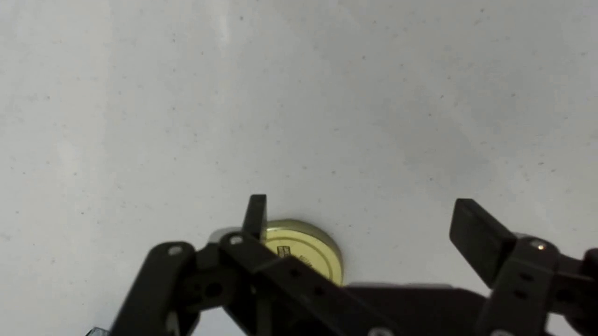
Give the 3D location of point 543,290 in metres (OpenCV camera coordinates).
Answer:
(0.062, 0.031, 0.087)

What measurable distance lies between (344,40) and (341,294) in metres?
0.115

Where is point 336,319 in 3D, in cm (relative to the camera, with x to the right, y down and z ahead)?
(0.8, 3.2, 7.3)

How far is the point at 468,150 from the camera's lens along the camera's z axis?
171 mm

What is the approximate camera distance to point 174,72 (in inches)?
6.71

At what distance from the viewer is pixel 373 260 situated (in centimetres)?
20.7

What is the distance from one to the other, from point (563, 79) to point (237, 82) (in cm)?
14.9

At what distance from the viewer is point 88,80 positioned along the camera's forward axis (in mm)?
177

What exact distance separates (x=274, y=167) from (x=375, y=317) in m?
0.122

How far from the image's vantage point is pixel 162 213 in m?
0.209

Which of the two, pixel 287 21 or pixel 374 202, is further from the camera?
pixel 374 202

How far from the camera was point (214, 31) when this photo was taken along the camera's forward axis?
6.30 inches

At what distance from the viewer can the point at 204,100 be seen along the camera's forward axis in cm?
17.5

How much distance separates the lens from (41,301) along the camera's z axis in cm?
25.4

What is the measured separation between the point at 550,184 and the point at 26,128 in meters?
0.283

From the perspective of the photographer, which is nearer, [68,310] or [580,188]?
[580,188]

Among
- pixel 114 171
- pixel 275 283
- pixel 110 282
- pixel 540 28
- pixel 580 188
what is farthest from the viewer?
pixel 110 282

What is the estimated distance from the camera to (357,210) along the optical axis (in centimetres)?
19.3

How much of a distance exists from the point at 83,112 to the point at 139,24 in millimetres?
60

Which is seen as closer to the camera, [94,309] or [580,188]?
[580,188]

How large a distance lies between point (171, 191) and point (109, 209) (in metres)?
0.045

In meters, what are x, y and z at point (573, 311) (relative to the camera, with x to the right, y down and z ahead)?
(0.092, 0.047, 0.115)

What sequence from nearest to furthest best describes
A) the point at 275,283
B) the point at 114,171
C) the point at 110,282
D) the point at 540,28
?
the point at 275,283, the point at 540,28, the point at 114,171, the point at 110,282
